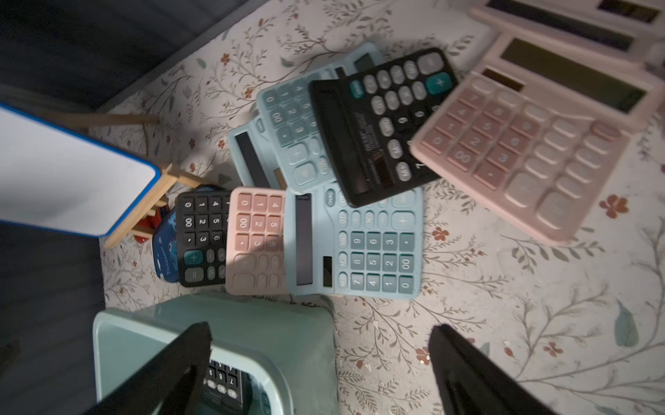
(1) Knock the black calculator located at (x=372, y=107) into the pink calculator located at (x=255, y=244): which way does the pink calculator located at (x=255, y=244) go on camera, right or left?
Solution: left
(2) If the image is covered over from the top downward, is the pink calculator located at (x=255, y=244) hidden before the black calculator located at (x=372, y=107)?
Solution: no
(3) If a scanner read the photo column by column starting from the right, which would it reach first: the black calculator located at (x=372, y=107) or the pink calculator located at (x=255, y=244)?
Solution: the black calculator
